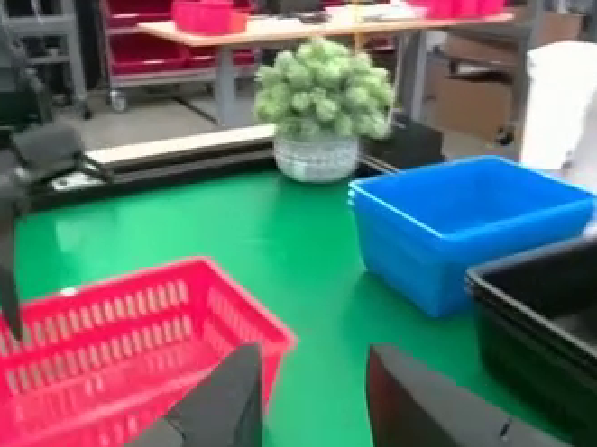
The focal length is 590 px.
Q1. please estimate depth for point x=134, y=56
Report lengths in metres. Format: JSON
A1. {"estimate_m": 4.161}

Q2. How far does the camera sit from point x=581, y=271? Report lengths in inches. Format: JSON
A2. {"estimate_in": 15.2}

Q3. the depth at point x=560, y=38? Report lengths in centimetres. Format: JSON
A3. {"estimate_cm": 349.4}

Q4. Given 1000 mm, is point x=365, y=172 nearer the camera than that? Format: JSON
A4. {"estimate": true}

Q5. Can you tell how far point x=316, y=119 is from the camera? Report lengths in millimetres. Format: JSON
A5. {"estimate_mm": 590}

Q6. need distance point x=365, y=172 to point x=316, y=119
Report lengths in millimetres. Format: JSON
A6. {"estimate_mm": 105}

